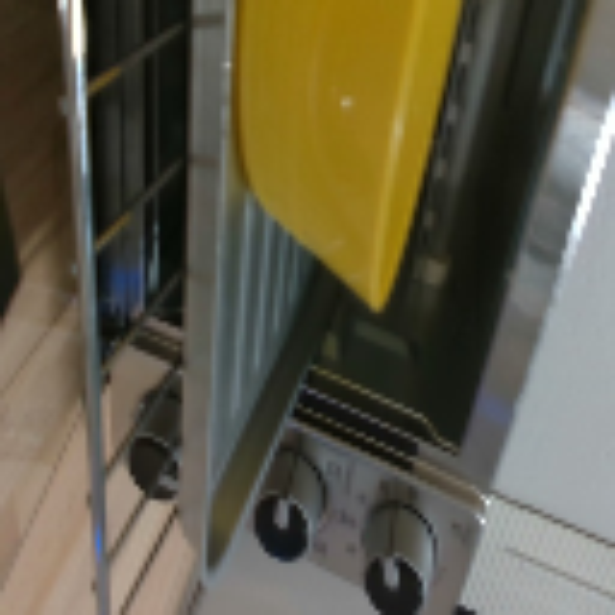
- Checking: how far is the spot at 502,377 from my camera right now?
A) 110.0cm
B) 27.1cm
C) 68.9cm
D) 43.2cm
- B)
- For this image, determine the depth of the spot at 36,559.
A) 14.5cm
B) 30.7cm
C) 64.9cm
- B)
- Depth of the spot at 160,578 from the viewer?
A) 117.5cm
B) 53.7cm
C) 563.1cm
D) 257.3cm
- B)
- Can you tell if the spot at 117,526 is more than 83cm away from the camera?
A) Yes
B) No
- B)
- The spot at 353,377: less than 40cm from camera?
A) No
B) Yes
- B)
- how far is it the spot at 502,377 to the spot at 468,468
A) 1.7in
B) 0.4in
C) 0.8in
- A)
